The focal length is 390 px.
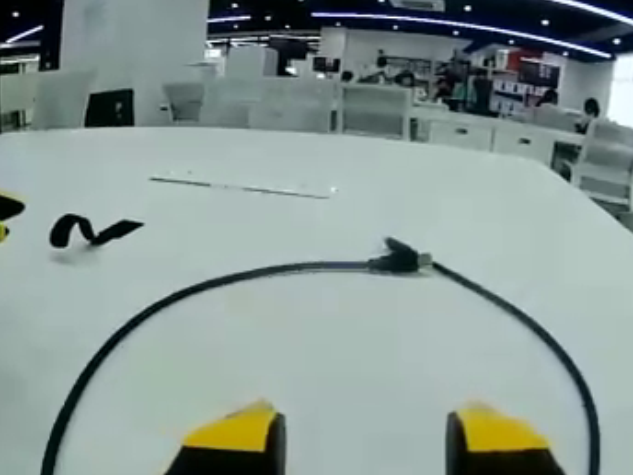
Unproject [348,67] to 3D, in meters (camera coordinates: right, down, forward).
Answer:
(0.484, -2.814, 5.964)

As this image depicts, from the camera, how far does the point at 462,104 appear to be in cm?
545.4

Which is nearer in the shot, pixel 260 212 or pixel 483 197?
pixel 260 212

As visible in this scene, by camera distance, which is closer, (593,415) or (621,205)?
(593,415)

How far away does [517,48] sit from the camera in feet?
17.38

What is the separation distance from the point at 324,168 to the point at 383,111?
170.7cm

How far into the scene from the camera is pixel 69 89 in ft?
4.70

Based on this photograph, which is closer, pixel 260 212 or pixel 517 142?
pixel 260 212

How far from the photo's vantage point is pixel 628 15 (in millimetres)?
3490

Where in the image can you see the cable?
(76,389)

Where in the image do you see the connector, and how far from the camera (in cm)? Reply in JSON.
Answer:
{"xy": [398, 256], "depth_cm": 32.7}

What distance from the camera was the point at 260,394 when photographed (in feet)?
0.64

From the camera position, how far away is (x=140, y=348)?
22.1 cm

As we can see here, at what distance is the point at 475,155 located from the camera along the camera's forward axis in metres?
0.95

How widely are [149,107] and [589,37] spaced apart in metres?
6.83

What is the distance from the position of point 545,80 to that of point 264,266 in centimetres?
559.5

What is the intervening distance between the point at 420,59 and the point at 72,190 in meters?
6.15

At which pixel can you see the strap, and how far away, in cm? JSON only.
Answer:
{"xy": [91, 231], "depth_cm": 34.2}

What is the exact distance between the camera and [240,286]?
0.985 ft

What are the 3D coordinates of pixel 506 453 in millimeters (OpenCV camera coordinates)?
(43, 52, 73)
